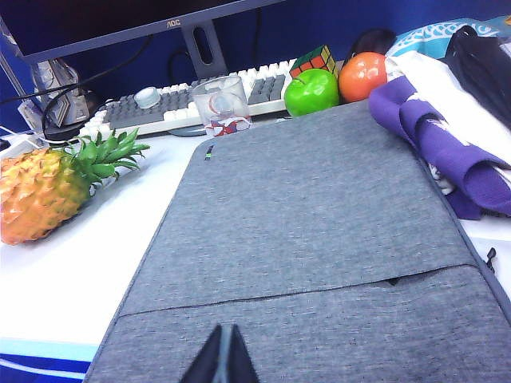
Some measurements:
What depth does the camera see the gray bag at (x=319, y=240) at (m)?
I'd estimate 0.309 metres.
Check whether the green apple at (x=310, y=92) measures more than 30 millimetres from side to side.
Yes
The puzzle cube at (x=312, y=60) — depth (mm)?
579 millimetres.
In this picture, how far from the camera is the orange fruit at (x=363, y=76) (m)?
0.494 metres from the camera.
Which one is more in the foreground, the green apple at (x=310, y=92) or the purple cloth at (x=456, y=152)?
Going with the purple cloth.
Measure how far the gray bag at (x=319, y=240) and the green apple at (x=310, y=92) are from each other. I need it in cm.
About 27.8 centimetres, straight-line.
